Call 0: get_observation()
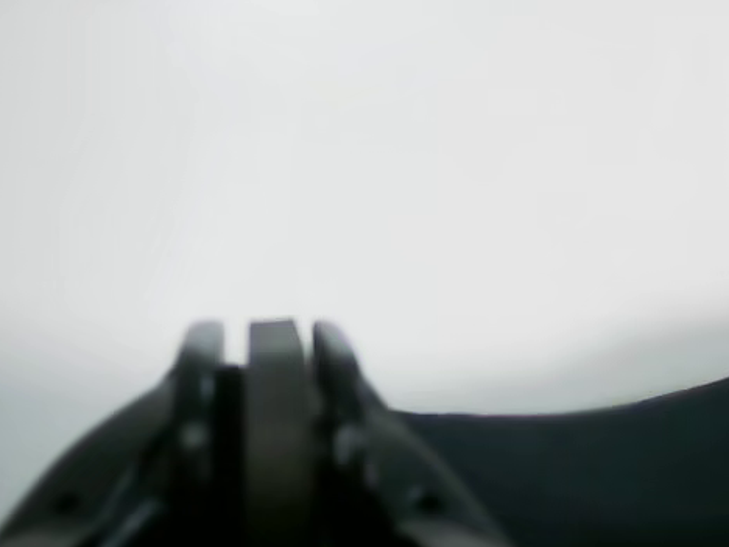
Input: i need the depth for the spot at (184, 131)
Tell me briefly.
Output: 246 mm or so.
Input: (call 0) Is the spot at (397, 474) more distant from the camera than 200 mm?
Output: Nope
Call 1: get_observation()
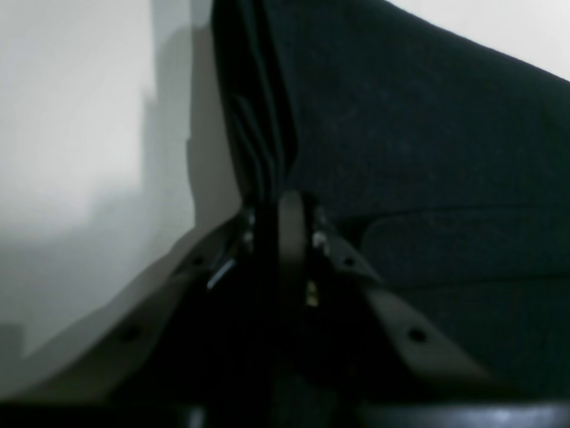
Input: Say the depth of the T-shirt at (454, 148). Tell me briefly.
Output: Around 153 mm.
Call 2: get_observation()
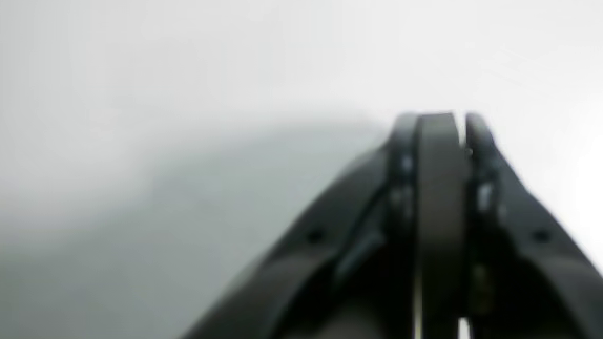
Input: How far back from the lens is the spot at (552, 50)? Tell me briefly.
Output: I'd estimate 142 mm.
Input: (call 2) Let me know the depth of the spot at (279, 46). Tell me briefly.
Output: Its depth is about 147 mm.
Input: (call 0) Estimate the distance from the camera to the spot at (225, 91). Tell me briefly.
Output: Roughly 255 mm from the viewpoint.
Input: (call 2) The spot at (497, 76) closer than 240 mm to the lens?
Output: Yep
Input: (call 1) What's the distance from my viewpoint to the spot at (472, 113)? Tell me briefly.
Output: Its depth is about 158 mm.
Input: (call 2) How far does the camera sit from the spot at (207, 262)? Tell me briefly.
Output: It's about 148 mm away.
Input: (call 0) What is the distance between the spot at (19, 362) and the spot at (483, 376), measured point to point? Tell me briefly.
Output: About 133 mm apart.
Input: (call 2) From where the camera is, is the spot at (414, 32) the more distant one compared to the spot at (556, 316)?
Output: Yep
